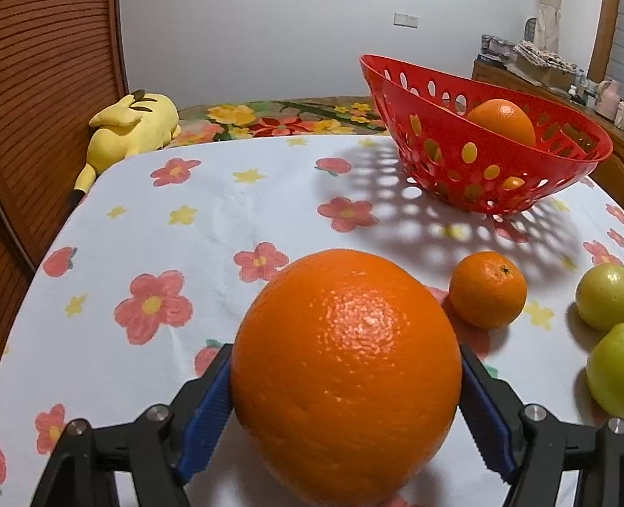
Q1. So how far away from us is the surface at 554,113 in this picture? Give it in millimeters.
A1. 250 millimeters

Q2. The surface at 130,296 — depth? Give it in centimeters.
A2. 17.6 centimeters

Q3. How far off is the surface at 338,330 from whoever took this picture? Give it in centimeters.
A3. 8.0 centimeters

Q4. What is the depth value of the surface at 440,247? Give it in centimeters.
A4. 21.1 centimeters

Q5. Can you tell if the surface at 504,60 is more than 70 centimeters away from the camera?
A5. Yes

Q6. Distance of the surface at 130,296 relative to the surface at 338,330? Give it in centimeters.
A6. 15.7 centimeters

